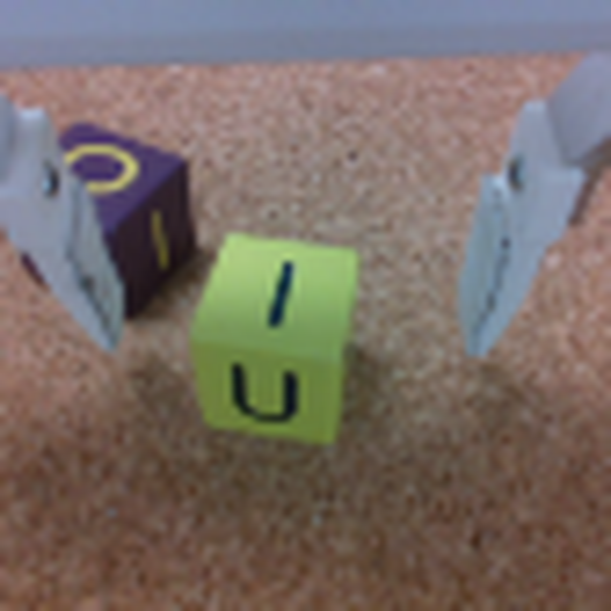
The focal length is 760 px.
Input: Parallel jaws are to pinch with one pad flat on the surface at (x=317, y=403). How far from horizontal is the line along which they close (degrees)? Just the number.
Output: 0
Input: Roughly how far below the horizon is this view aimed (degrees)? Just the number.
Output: 48
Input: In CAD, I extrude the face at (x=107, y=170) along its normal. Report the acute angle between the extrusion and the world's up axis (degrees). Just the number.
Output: 6
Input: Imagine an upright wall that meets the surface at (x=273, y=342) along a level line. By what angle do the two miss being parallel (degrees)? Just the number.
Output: 83
